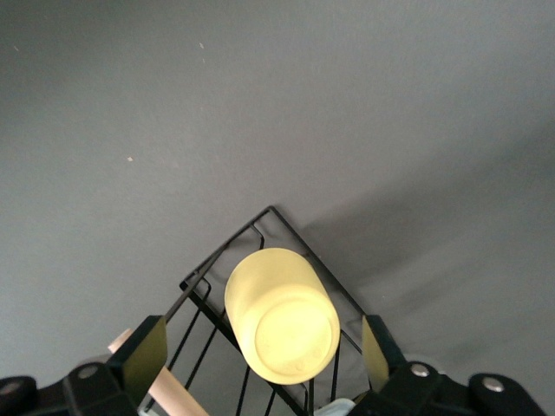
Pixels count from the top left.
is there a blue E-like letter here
no
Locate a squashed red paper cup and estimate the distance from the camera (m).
no squashed red paper cup visible
Tell me the distance from the camera to point (516, 181). I need it in m. Number only.
0.297
